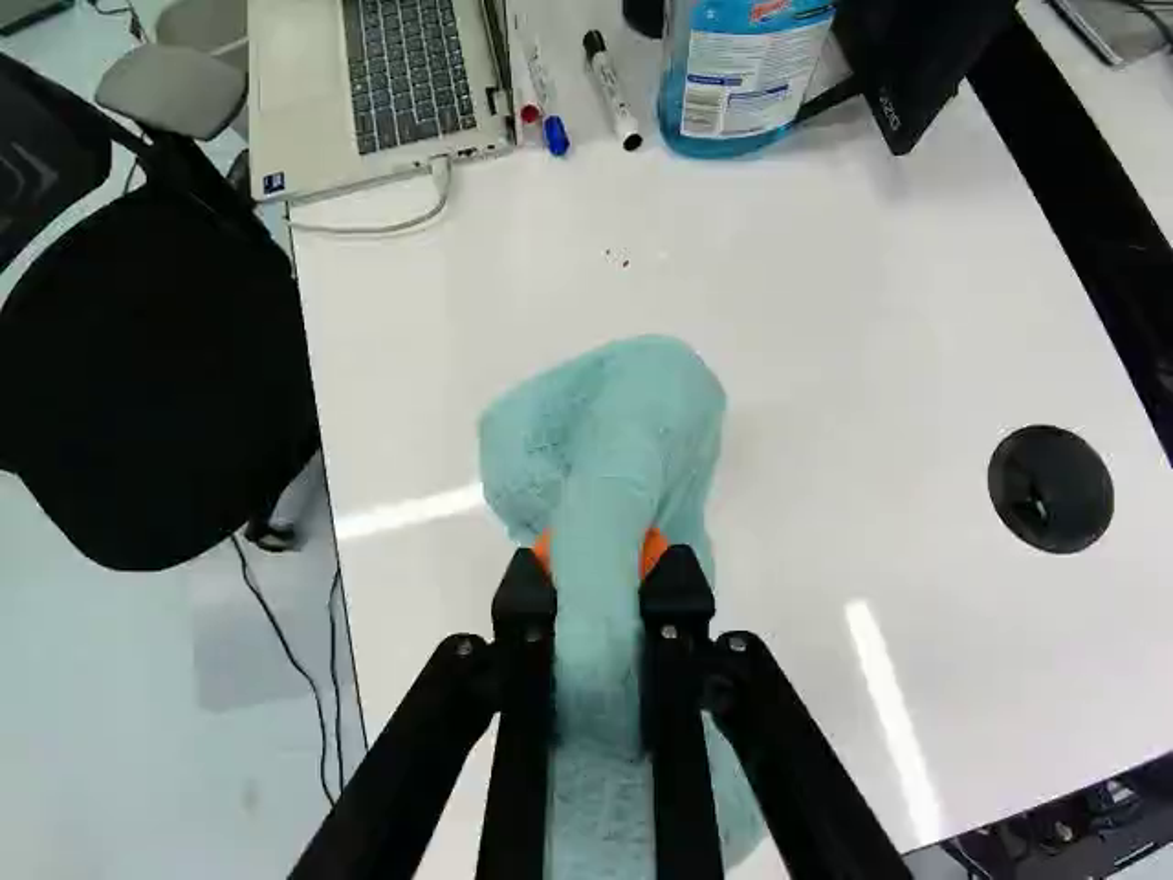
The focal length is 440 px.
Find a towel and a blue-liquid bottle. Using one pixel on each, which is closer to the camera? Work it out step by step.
Towel: pixel (600, 450), depth: about 13.8 cm
Blue-liquid bottle: pixel (739, 55), depth: about 28.1 cm
Comparison: 13.8 < 28.1
Closer to the camera: towel
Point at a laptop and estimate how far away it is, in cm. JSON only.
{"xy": [369, 87], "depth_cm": 37.9}
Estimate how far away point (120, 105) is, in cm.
46.6
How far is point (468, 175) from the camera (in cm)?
37.1
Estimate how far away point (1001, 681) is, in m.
0.282
